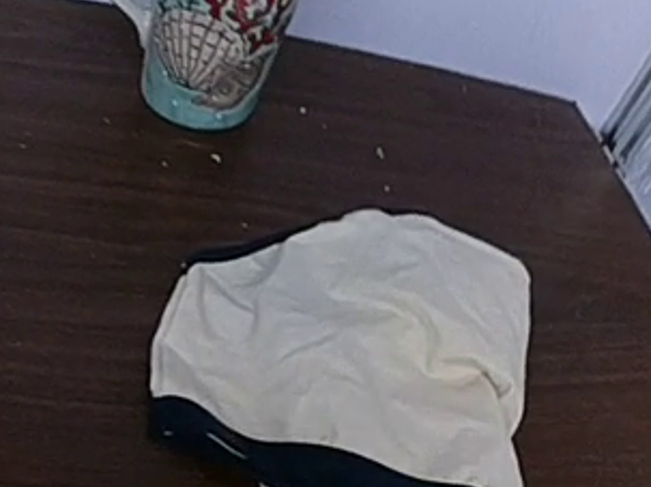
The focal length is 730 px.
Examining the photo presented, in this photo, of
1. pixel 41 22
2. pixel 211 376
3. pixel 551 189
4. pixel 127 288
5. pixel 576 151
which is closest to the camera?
pixel 211 376

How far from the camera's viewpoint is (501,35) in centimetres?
57.2

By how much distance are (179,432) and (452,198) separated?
250 millimetres

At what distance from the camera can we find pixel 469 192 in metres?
0.473

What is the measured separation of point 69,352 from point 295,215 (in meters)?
0.153

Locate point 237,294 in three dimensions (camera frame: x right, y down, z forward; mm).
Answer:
(-41, 24, 338)

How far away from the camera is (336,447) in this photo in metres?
0.285

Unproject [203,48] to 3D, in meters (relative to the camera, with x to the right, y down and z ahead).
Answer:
(-0.068, -0.106, 0.387)

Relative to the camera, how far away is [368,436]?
29.1cm

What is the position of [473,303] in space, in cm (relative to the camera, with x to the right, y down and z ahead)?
(7.4, 3.0, 36.1)

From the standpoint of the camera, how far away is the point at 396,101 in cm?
52.3

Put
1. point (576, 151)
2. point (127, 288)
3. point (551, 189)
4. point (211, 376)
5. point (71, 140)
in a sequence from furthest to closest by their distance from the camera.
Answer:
point (576, 151) → point (551, 189) → point (71, 140) → point (127, 288) → point (211, 376)

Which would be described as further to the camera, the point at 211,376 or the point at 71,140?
the point at 71,140

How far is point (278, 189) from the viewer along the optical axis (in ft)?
1.368

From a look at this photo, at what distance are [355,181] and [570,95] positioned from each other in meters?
0.287

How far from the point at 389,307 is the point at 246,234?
0.293 ft

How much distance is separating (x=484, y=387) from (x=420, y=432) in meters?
0.045

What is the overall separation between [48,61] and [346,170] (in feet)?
0.672

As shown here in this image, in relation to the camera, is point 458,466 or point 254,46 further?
point 254,46

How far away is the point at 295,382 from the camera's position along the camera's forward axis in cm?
30.3

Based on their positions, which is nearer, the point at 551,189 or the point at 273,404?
the point at 273,404

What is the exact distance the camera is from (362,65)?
0.550 m

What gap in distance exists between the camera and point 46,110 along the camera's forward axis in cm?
40.4
